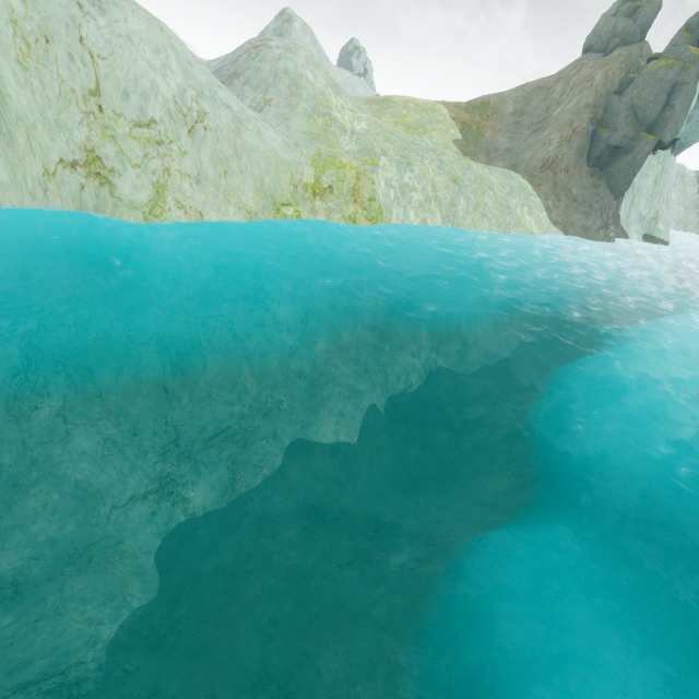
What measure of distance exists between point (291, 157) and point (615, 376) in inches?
788

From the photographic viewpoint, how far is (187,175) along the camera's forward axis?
55.2 ft

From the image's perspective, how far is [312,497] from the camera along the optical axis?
1423 cm

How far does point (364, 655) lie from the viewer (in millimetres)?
9070

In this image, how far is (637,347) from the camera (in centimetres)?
1817

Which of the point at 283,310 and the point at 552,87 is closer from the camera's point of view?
the point at 283,310

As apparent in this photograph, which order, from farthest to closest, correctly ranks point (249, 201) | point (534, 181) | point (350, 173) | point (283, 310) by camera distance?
point (534, 181) → point (350, 173) → point (249, 201) → point (283, 310)

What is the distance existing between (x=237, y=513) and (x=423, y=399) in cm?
1251

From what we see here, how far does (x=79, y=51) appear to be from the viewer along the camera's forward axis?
1413cm

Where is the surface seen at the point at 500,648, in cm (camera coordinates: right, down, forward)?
(341, 672, 787)

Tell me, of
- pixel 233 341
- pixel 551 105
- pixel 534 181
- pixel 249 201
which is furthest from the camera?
pixel 551 105

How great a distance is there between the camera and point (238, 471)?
13.4 m

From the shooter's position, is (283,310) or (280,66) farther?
(280,66)

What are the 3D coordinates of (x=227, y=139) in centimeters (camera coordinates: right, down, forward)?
(-608, -1050, 1745)

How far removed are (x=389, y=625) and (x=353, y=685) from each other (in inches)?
61.2

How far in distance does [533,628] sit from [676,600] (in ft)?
11.1

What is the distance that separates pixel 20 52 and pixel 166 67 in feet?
17.2

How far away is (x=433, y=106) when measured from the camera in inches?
1427

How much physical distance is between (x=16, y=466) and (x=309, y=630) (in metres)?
10.8

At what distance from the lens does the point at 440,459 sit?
18.8m

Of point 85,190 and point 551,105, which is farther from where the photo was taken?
point 551,105

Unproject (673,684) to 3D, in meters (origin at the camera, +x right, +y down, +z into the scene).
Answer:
(6.09, 6.30, 6.57)

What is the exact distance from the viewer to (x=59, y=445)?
1195 cm
